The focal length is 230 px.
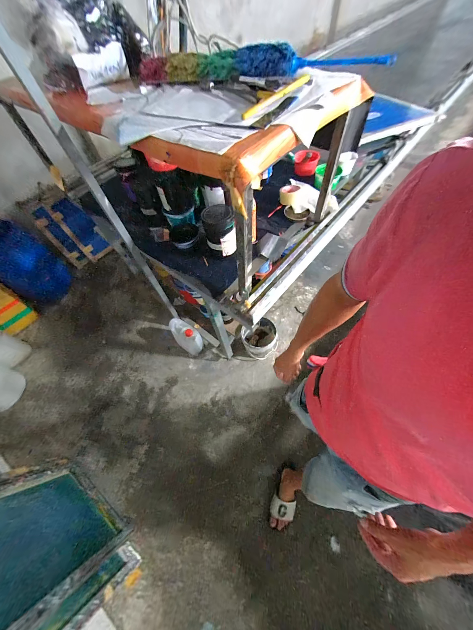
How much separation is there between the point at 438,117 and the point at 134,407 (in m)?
2.210

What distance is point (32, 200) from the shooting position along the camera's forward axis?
142.3cm

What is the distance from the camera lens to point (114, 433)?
125.7cm

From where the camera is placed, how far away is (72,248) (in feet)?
5.505

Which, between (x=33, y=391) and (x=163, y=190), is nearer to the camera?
(x=163, y=190)

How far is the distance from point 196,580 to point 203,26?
3.313 meters

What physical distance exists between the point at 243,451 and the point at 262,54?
147.8cm

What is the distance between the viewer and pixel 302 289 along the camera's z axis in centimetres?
163.1

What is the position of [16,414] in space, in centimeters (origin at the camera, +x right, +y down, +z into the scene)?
(-125.0, 56.8, 128.0)

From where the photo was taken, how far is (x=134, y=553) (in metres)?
0.964

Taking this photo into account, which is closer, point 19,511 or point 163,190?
point 163,190

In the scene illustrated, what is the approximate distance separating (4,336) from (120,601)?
4.700 ft

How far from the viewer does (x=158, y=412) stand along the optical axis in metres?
1.290

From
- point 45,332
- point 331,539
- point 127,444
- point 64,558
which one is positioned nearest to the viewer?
point 64,558

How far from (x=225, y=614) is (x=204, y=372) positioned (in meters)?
0.981

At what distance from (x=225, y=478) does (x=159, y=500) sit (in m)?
0.328

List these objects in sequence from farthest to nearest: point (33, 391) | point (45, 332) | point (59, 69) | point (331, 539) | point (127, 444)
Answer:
1. point (45, 332)
2. point (33, 391)
3. point (127, 444)
4. point (331, 539)
5. point (59, 69)

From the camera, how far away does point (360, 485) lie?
0.490 metres

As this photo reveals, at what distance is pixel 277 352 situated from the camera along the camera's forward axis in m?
1.414

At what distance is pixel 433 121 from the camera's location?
1099 mm

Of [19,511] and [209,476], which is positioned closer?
[19,511]

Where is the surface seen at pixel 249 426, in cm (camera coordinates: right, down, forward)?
(7.1, 61.9, 124.6)

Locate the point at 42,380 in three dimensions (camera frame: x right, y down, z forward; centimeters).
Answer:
(-120.4, 40.8, 139.5)
